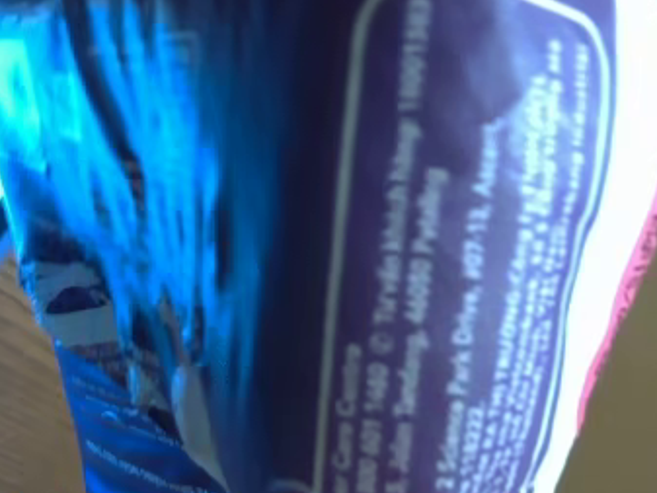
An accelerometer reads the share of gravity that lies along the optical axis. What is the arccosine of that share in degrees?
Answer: About 67 deg.
